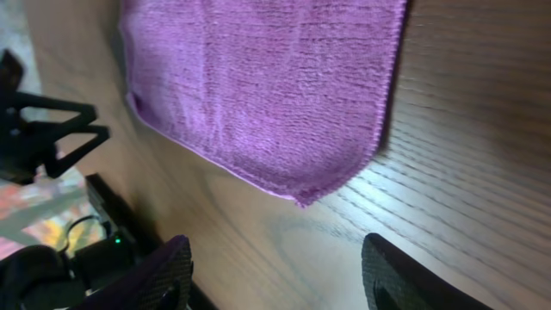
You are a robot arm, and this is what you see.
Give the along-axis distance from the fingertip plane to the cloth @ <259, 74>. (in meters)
Looks like 0.118 meters.
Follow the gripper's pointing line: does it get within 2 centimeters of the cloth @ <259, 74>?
no
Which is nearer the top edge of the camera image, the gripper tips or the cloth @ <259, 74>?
The cloth @ <259, 74> is nearer the top of the camera image than the gripper tips.
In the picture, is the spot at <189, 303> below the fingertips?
Yes.
